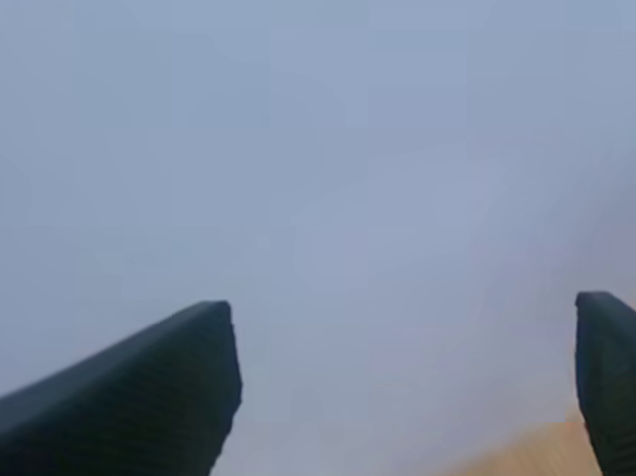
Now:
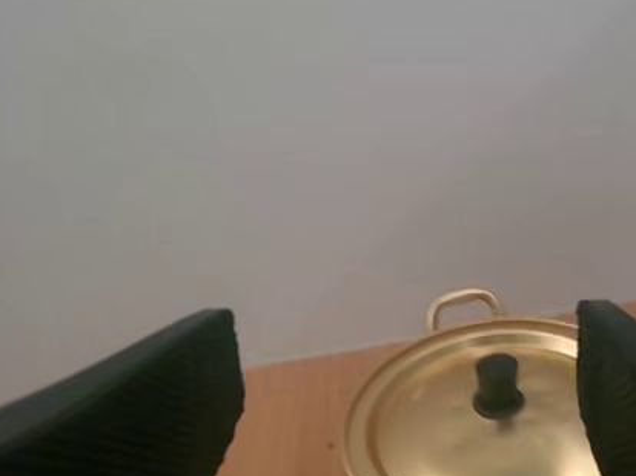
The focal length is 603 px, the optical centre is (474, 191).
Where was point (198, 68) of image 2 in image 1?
[167, 301]
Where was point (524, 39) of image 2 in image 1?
[632, 95]
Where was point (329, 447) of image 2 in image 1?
out of view
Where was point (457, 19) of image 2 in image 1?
[527, 105]
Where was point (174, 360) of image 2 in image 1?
on the gripper
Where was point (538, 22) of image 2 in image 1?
out of view
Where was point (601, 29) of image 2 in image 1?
out of view
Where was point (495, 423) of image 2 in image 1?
out of view
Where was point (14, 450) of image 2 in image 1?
on the gripper
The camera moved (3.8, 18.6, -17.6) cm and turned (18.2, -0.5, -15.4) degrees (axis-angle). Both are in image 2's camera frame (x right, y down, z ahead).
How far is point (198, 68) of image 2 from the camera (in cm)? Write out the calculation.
In image 1: (167, 301)
Lens distortion: small
Without the rotation = (167, 301) rotated by (-18.2, 0.5, 15.4) degrees = (99, 417)
Parallax in y = 417 - 68 = 349 px
Pixels from centre = 417 - 191 = 226 px
Depth = (focal length × move down - pixels from centre × move ahead) / parallax = (603 × 18.6 - 226 × (-17.6)) / 349 = (11215.8 - (-3977.6)) / 349 = 15193.4 / 349 = 43.5 cm
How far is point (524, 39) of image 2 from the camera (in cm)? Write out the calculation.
In image 1: (632, 95)
Lens distortion: small
Without the rotation = (632, 95) rotated by (-18.2, 0.5, 15.4) degrees = (634, 333)
Parallax in y = 333 - 39 = 294 px
Pixels from centre = 333 - 191 = 142 px
Depth = (focal length × move down - pixels from centre × move ahead) / parallax = (603 × 18.6 - 142 × (-17.6)) / 294 = (11215.8 - (-2499.2)) / 294 = 13715 / 294 = 46.6 cm
